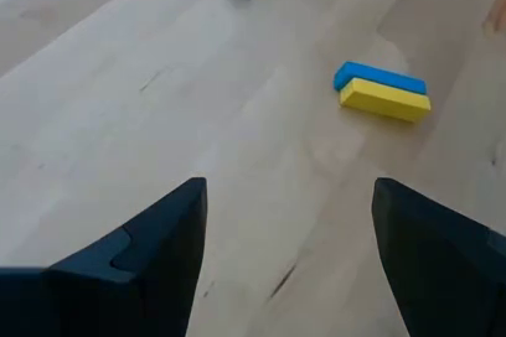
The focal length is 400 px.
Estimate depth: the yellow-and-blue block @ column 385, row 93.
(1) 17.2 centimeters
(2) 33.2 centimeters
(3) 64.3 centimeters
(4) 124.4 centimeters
(2) 33.2 centimeters
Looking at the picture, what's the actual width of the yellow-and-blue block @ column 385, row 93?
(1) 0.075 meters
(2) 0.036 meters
(2) 0.036 meters
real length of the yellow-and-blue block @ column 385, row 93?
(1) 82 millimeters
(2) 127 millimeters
(1) 82 millimeters
